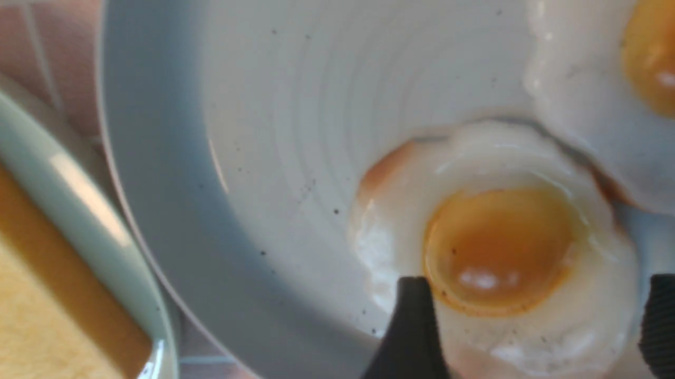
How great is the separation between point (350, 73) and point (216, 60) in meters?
0.036

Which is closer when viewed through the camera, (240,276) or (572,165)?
(572,165)

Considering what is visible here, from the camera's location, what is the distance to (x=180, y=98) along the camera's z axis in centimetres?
13.2

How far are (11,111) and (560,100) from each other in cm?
15.2

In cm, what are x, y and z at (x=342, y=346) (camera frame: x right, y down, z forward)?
(-0.2, 4.8, 15.6)

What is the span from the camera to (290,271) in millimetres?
149

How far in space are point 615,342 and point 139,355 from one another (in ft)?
0.487

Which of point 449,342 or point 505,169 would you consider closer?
point 505,169

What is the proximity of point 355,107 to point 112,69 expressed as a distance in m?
0.063

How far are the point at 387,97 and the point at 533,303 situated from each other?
0.072 m

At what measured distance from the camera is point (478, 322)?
0.471 ft

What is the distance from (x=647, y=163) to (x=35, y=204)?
0.177 meters

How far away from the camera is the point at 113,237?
0.151m

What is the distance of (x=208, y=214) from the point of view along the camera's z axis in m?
0.142

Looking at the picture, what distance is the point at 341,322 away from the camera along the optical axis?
153 millimetres

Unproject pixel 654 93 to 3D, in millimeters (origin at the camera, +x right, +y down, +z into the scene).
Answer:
(72, -25, 113)

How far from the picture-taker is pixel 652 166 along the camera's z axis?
12.2 centimetres

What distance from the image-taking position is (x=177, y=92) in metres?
0.131

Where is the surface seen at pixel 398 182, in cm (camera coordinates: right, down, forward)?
(1.4, -0.4, 13.1)

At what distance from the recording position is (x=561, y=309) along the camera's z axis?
13.9cm
